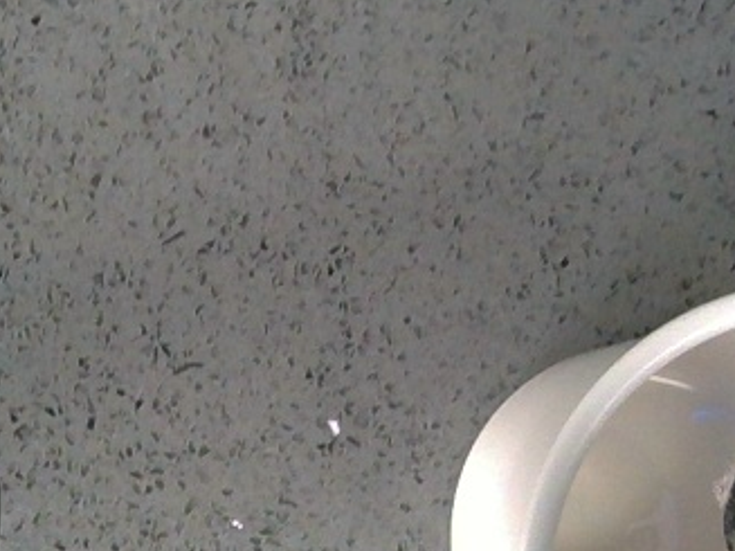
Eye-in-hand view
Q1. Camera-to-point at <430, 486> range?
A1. 0.206 metres

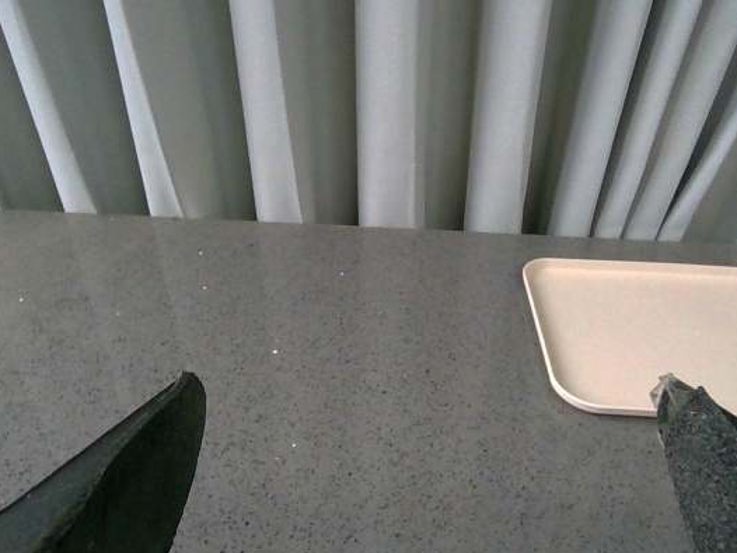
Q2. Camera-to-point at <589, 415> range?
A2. 0.418 metres

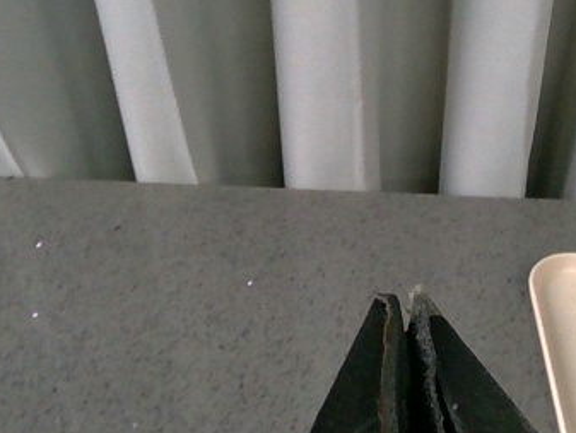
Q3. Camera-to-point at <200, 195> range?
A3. 0.579 metres

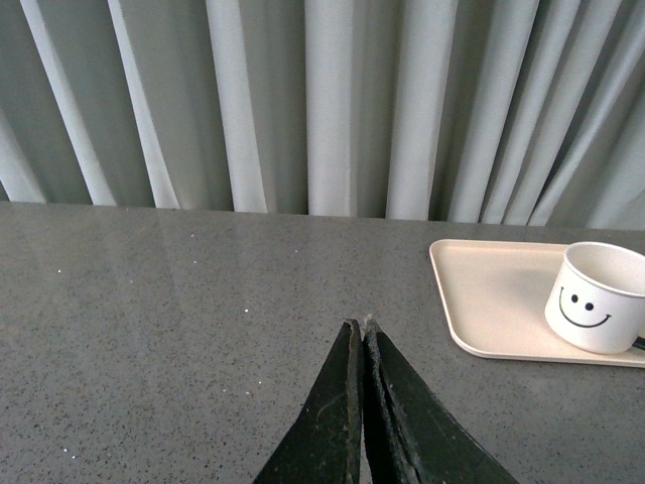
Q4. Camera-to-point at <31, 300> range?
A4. 0.486 metres

